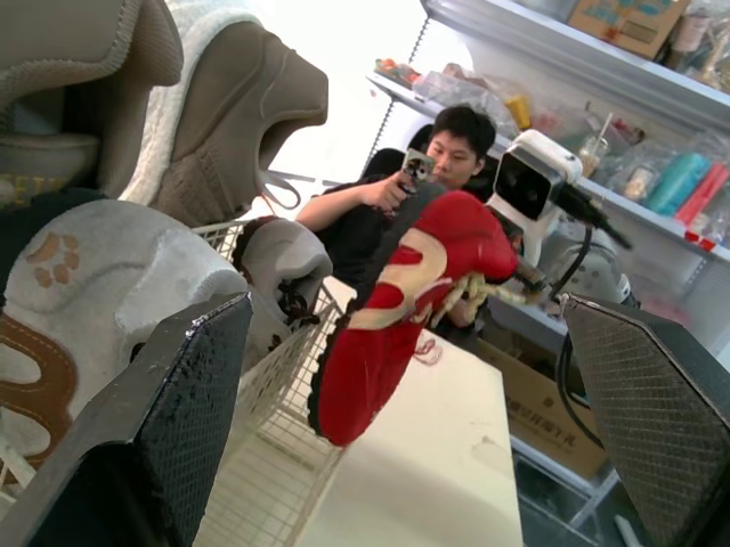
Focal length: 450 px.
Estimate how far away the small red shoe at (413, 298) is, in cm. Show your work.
Physical size ≈ 15.6 cm
Edge pixels: (309, 410), (492, 216)
Size in the image = sqrt((492 - 309)^2 + (410 - 216)^2) = 267 px
Distance from the camera = focal length * physical size / size in the image = 450 * 15.6 / 267 = 26.3 cm
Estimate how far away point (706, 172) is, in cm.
141.1
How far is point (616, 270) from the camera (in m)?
0.379
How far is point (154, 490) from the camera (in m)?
0.060
